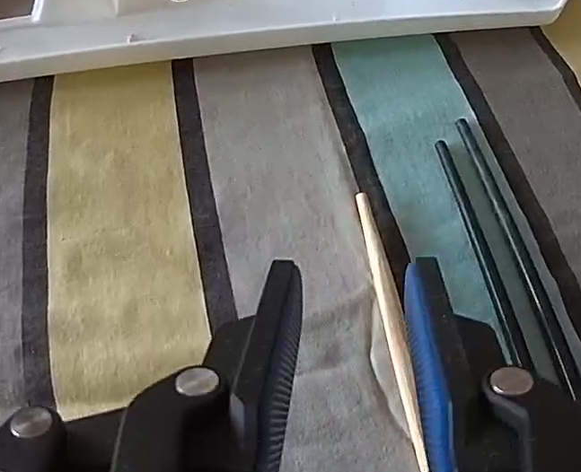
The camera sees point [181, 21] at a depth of 7 inches.
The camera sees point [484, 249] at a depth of 6 inches.
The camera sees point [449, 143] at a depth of 7 inches.
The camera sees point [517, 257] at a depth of 6 inches.
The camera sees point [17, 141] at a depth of 7 inches.
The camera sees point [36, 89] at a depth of 7 inches.
